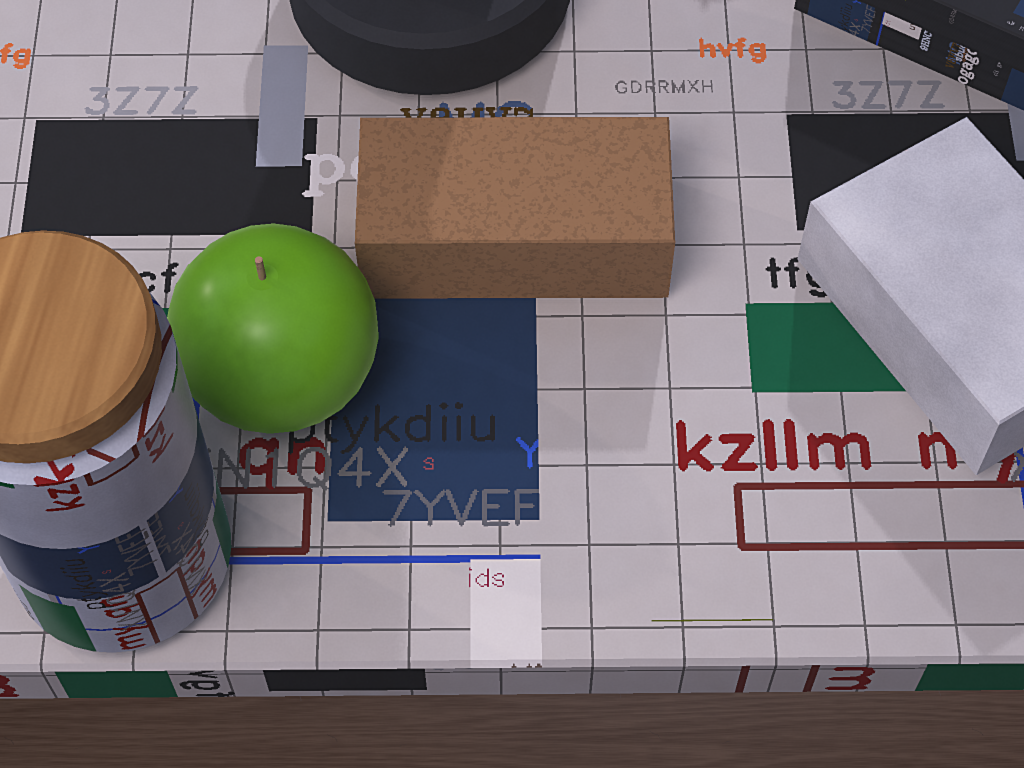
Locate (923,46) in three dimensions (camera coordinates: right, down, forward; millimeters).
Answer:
(155, -127, 746)

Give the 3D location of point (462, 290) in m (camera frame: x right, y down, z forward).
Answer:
(-0.018, -0.033, 0.700)

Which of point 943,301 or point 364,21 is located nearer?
point 943,301

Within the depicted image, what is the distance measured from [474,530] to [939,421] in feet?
0.534

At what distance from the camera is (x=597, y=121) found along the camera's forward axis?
697 millimetres

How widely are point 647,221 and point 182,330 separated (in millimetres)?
162

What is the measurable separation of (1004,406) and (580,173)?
0.164 meters

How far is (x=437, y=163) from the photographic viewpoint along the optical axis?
27.11 inches

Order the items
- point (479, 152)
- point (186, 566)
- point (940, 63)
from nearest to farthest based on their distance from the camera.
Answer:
point (186, 566) < point (479, 152) < point (940, 63)

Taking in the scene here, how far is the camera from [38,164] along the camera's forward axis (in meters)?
0.734

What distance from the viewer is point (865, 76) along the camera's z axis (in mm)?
754

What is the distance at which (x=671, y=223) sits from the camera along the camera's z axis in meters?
0.676

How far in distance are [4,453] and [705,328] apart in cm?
27.3

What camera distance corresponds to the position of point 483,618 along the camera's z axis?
2.118 ft

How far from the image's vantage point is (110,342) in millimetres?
526

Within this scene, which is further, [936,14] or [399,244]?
[936,14]

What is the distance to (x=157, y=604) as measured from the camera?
613 mm
